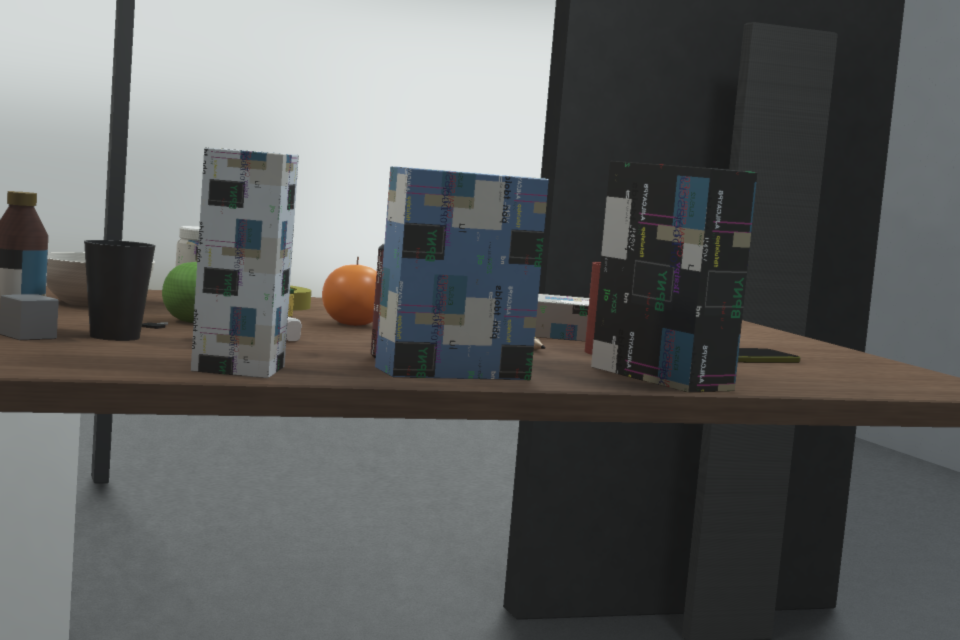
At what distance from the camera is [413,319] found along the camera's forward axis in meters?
1.401

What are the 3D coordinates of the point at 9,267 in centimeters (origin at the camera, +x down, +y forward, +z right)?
(-5.5, 148.2, -48.9)

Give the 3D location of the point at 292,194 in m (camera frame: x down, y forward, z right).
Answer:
(-0.121, 1.370, -0.180)

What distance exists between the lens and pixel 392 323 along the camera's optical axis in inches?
55.40

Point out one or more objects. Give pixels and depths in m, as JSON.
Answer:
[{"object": "bottle", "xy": [22, 247], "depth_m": 1.482}]

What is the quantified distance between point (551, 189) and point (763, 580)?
3.210 feet

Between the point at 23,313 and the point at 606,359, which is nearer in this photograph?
the point at 23,313

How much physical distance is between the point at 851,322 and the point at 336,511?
1512 millimetres

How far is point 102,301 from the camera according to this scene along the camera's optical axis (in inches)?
58.38

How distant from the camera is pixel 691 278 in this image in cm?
145.7

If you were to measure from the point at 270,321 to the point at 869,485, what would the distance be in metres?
3.952

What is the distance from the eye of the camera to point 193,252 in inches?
72.06

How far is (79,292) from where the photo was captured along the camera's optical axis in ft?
5.637

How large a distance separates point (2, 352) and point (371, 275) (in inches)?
20.60

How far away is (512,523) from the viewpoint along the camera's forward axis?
320.2 centimetres

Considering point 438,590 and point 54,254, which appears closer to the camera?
point 54,254

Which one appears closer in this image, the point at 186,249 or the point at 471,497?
the point at 186,249

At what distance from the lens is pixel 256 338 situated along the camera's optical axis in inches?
52.39
